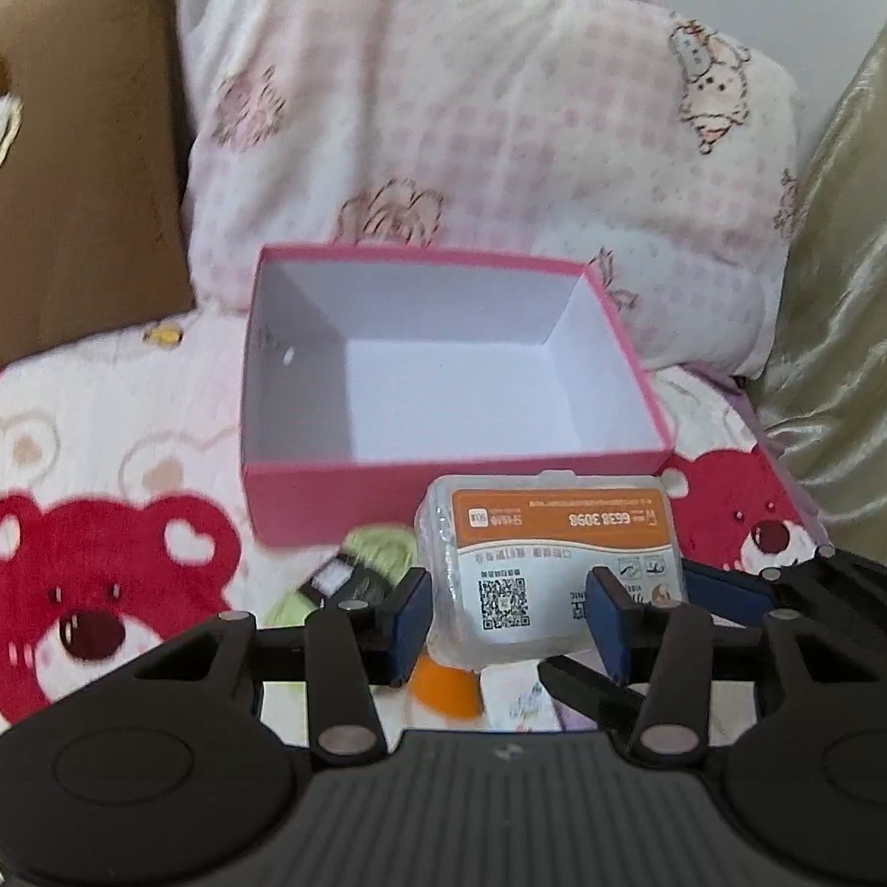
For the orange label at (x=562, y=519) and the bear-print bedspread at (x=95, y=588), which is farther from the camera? bear-print bedspread
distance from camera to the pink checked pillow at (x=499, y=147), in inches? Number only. 16.5
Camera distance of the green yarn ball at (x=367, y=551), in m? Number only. 0.305
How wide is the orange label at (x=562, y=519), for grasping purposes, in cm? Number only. 1.4
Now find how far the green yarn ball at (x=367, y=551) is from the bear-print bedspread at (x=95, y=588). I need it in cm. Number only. 20.2
